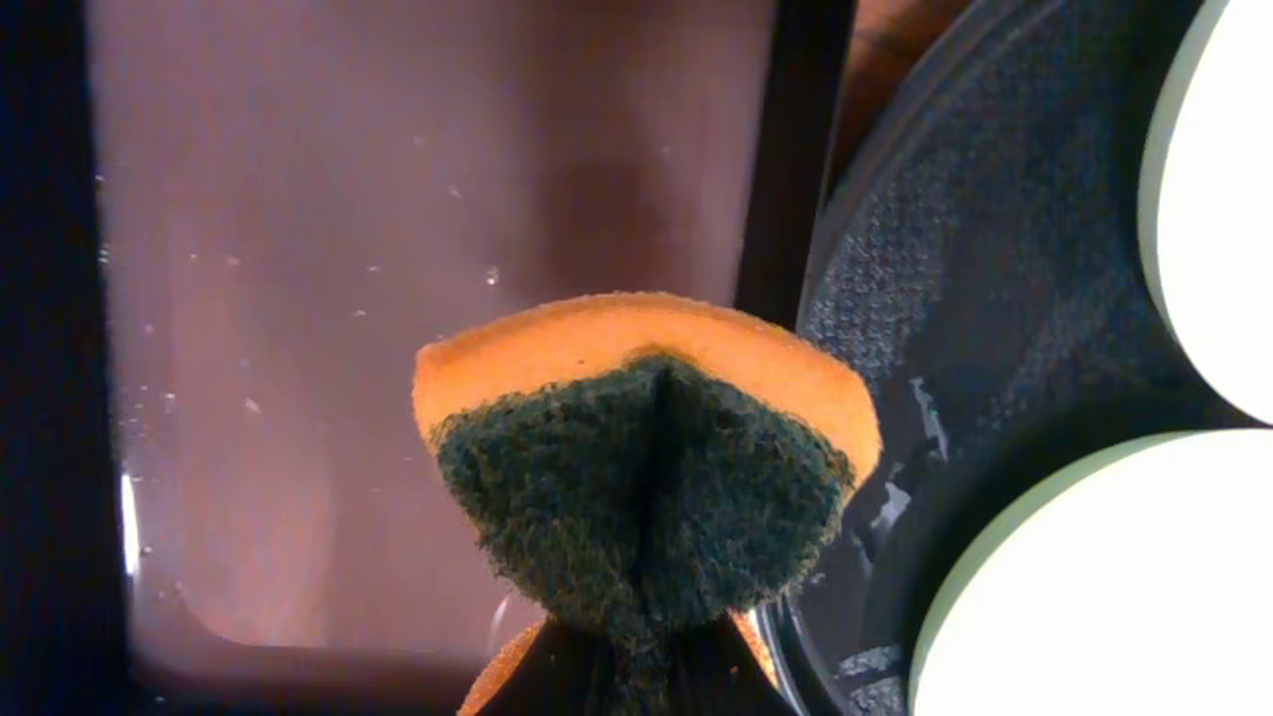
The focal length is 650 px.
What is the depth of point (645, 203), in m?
0.181
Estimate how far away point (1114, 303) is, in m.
0.201
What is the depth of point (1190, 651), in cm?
22.9
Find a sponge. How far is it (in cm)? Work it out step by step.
Position in the image: (651, 436)
Edge pixels: (477, 532), (876, 460)
Apparent size = sqrt((876 - 477)**2 + (532 - 460)**2) = 405 px
Actual size ~ 4.8 cm
Distance = focal length * actual size / apparent size = 650 * 4.8 / 405 = 7.7 cm
